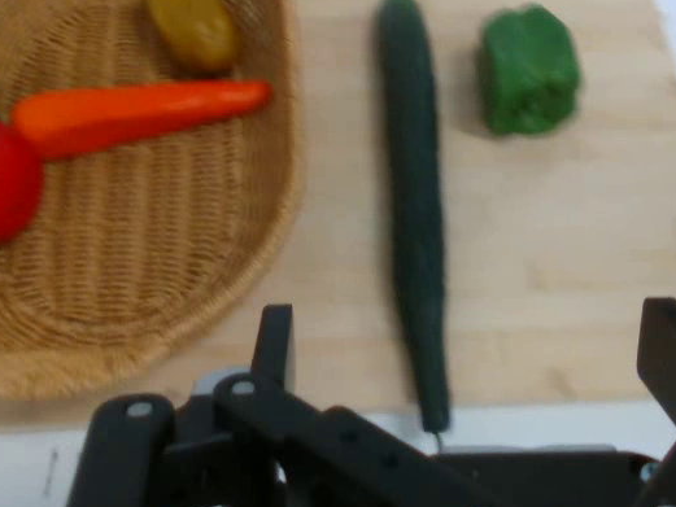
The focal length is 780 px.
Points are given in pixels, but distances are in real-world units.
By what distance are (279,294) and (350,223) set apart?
0.07 m

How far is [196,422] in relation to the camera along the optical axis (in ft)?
0.45

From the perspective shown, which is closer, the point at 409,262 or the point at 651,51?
the point at 409,262

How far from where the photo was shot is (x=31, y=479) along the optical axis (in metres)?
0.47

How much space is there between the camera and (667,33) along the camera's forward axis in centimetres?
62.4

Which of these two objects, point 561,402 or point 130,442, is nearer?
point 130,442

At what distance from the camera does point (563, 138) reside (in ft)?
1.89

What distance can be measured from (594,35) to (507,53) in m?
0.13

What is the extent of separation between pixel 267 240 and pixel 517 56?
22.1 centimetres

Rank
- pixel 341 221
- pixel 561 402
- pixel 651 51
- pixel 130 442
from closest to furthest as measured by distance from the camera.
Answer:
pixel 130 442 < pixel 561 402 < pixel 341 221 < pixel 651 51

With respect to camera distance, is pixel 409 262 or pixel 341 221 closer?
pixel 409 262

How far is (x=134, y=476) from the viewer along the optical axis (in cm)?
11.1

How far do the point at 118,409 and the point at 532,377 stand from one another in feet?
1.32

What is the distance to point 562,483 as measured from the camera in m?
0.11

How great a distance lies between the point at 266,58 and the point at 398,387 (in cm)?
25.2

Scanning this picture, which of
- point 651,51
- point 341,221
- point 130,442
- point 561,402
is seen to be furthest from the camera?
point 651,51

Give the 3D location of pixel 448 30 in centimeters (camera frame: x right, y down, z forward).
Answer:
(8.7, -17.8, 62.1)

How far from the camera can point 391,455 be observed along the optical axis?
0.11 metres

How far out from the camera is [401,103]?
543 mm

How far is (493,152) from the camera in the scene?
1.874 feet

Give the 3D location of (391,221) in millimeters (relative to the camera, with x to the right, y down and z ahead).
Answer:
(36, -22, 529)

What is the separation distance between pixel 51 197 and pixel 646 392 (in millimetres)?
413

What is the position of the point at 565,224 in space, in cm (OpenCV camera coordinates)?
(15.7, -2.0, 54.5)
